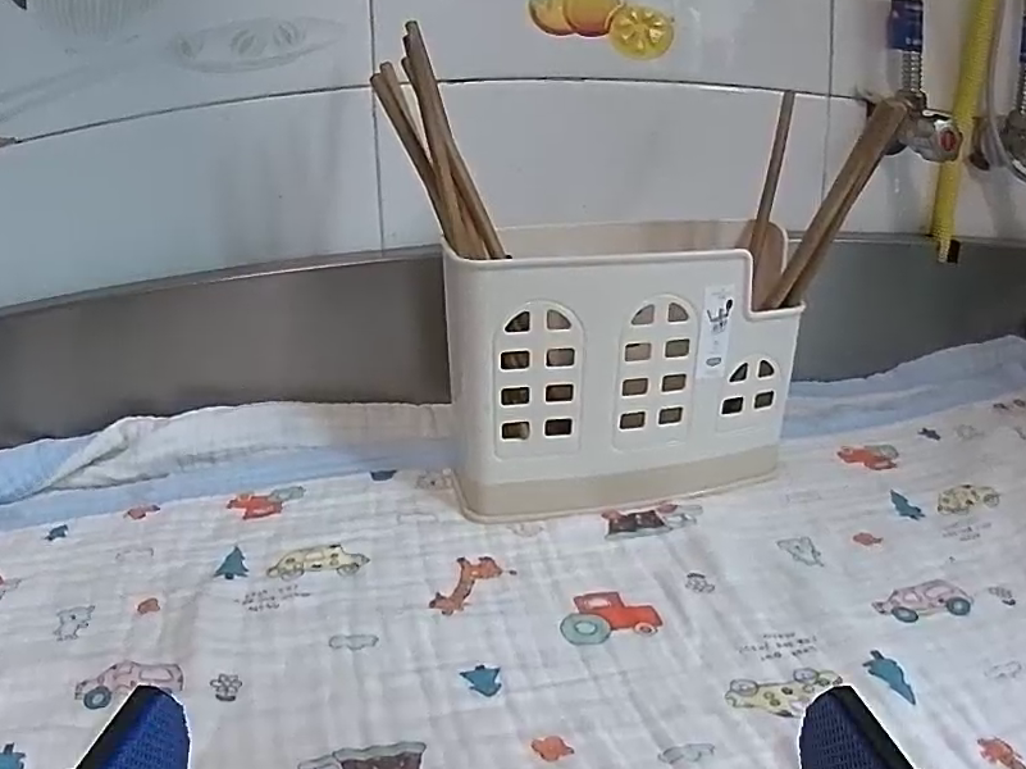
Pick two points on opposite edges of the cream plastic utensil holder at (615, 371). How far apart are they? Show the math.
Physical size ≈ 15.3 cm
Edge pixels: (618, 226), (636, 503)
Size in pixels = √((636 − 618)² + (503 − 226)²) = 278 px
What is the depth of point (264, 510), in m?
0.431
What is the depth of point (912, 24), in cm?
44.8
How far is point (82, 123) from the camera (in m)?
0.407
